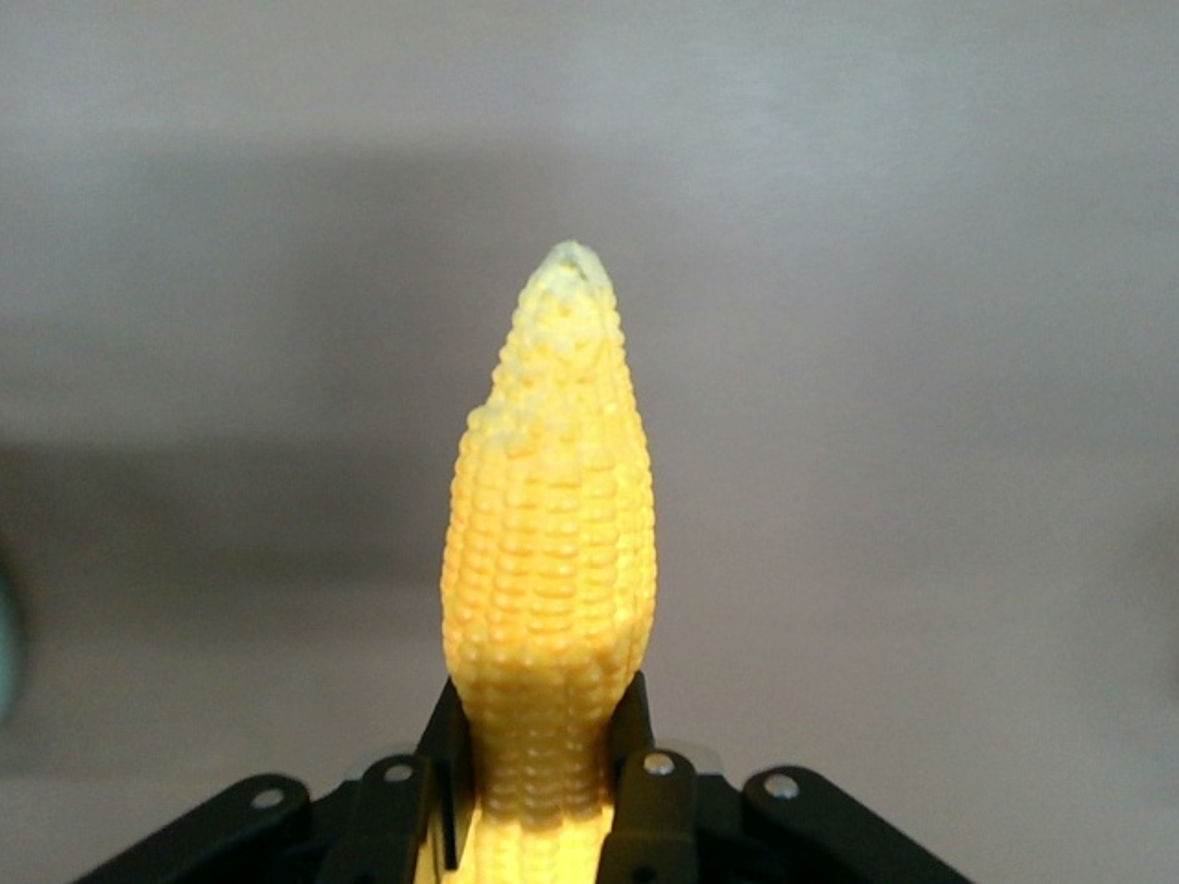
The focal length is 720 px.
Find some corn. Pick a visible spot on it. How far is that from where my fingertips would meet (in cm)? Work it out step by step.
Where the fingertips would meet: at (547, 704), depth ~ 16.4 cm
Corn: at (549, 538), depth ~ 13.0 cm
Ahead = object depth - fingertip depth = 13.0 - 16.4 = -3.4 cm
Right of the fingertips ~ 0.3 cm
Down from the fingertips ~ -4.3 cm
Straight-line distance = sqrt(ahead**2 + right**2 + down**2) = sqrt((-3.4)**2 + 0.3**2 + (-4.3)**2) = 5.5 cm
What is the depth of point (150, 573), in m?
0.41
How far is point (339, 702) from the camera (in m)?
0.44
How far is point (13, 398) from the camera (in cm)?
36.5
